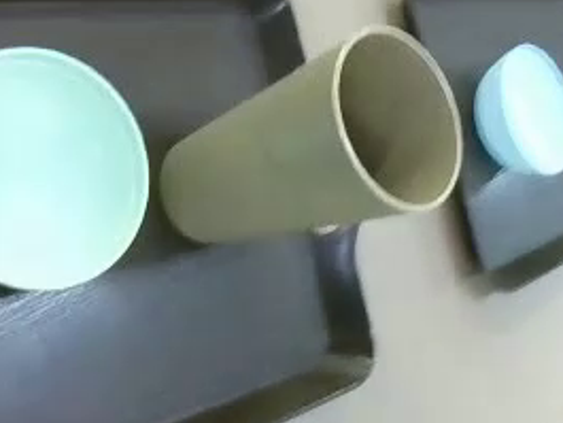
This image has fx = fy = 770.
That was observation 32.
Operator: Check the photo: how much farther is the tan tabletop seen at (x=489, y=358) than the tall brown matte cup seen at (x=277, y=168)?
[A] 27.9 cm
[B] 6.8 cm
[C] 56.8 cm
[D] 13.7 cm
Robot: A
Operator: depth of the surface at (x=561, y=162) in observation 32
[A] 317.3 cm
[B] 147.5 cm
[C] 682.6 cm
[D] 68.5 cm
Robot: D
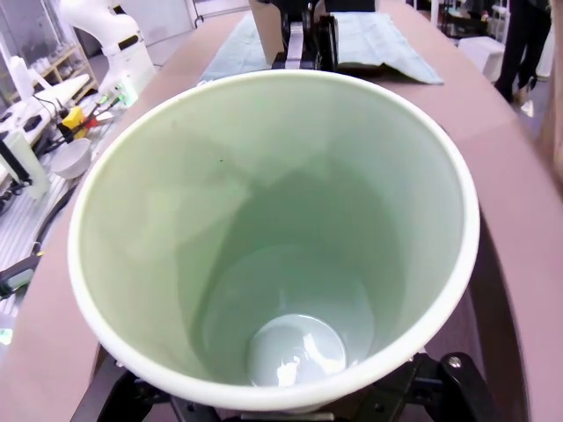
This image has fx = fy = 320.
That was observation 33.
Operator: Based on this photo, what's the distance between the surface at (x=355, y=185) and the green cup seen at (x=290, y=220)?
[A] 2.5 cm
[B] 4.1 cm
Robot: B
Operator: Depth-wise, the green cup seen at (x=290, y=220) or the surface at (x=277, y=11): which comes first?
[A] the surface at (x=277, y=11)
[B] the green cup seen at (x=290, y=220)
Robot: B
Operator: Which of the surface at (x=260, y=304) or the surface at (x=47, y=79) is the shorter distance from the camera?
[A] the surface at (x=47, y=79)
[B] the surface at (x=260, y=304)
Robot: B
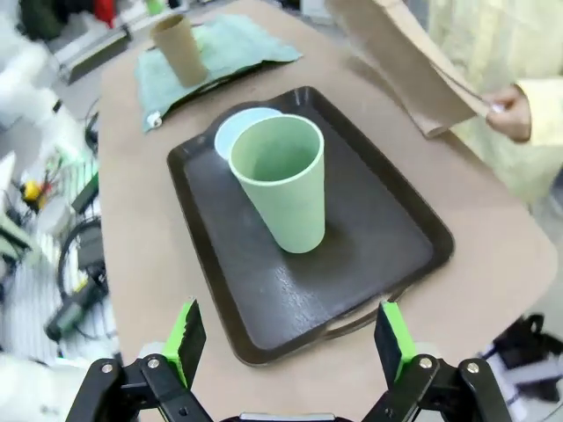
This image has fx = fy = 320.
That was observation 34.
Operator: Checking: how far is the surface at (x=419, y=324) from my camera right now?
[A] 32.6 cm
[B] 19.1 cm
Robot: A
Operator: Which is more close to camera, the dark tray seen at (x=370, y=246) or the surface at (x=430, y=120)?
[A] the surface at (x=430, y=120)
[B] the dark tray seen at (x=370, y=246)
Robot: B
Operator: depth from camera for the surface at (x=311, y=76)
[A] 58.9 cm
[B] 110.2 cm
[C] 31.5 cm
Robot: A
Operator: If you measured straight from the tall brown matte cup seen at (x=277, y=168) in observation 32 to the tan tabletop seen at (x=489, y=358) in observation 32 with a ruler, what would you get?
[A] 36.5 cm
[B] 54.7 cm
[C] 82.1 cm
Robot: A
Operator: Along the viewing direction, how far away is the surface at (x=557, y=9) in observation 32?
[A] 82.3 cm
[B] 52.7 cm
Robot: A
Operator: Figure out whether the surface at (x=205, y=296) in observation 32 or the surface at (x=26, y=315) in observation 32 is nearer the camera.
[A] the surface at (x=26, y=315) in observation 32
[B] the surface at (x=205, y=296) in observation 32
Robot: A
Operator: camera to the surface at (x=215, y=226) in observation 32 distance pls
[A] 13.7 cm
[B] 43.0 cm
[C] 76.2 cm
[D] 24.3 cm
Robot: B
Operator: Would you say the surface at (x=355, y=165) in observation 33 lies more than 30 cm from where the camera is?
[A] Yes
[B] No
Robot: B
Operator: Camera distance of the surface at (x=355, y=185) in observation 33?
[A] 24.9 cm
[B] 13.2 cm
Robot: B
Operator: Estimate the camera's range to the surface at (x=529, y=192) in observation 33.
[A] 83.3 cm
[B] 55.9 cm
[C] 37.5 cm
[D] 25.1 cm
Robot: D
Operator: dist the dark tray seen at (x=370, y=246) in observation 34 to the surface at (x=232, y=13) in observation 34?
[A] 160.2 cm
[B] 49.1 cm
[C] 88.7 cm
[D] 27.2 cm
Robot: C
